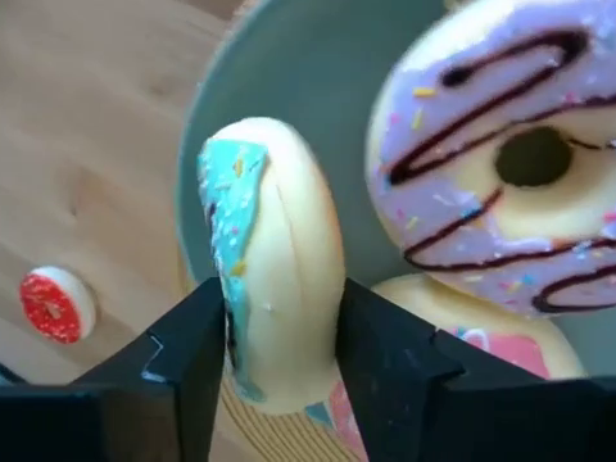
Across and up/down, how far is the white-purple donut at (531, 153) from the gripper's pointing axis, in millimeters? right 63, then up 37
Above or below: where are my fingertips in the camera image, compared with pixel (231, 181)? below
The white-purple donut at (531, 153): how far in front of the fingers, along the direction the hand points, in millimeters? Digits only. 11
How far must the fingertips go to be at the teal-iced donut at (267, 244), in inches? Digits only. 1.0
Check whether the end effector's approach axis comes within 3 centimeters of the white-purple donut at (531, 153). nope
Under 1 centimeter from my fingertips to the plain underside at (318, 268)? nope
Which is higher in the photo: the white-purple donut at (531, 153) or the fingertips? the white-purple donut at (531, 153)
